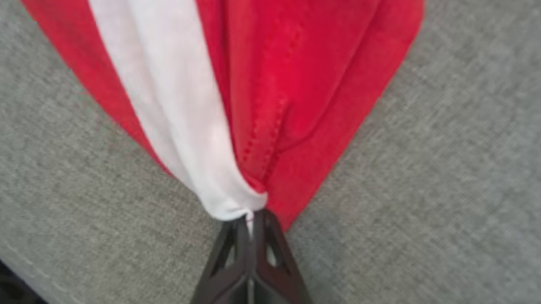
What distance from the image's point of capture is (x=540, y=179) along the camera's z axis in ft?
0.241

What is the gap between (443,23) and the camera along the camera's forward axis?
7.7 cm

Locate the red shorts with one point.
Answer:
(281, 38)

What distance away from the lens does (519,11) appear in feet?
0.241

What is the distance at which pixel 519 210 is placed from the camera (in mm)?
75

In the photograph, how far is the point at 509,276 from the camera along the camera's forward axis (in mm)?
76

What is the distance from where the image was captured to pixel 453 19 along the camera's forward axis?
7.6cm

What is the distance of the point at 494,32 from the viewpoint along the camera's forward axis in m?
0.075

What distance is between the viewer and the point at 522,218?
75 mm
